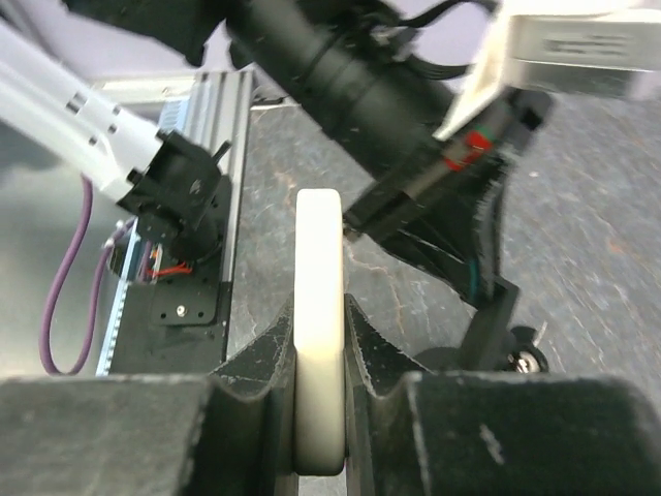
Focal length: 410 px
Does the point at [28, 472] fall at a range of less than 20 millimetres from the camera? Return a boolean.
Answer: false
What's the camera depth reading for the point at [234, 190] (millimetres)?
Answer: 516
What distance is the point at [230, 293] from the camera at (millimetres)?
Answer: 447
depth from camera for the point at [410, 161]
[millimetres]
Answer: 169
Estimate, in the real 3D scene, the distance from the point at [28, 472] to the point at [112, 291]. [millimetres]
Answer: 475
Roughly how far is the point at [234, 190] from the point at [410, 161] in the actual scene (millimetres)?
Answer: 382
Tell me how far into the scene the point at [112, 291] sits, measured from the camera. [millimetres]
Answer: 450
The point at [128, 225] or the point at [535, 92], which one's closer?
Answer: point at [535, 92]
